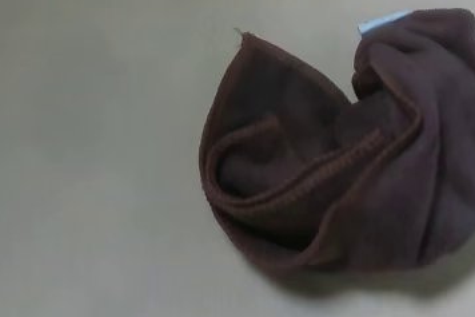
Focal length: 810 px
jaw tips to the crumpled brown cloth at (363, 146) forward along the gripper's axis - 18.6 cm.
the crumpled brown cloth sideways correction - 6.4 cm right.
